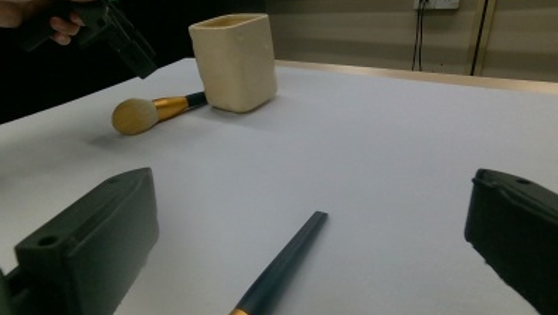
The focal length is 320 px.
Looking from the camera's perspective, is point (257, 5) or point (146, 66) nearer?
point (146, 66)

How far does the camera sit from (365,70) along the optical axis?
0.548 meters

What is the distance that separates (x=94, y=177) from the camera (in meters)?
0.322

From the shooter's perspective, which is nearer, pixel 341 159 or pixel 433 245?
pixel 433 245

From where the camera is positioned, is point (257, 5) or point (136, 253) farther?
point (257, 5)

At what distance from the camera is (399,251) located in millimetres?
197

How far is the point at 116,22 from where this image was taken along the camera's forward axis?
341mm

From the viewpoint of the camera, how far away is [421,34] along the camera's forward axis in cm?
135.1

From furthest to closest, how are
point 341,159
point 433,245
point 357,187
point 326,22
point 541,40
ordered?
point 326,22
point 541,40
point 341,159
point 357,187
point 433,245

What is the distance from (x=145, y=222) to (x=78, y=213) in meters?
0.020

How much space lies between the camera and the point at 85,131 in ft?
1.397

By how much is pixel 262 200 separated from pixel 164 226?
0.256 ft

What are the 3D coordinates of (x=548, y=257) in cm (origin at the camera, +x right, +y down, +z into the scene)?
(5.6, 2.1, 6.5)

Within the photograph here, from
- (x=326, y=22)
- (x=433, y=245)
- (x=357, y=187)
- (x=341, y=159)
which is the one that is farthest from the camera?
(x=326, y=22)

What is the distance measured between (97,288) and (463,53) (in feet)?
5.089

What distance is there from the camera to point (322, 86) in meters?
0.459

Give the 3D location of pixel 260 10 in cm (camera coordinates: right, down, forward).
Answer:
(-8.3, -67.6, 145.6)

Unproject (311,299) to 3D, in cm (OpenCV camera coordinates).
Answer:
(1.8, 8.0, 17.7)

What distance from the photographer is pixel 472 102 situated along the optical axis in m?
0.358

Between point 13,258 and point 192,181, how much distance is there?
0.462ft

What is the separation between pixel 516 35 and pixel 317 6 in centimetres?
83.8

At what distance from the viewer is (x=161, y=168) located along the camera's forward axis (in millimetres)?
321

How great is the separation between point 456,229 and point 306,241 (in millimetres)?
99
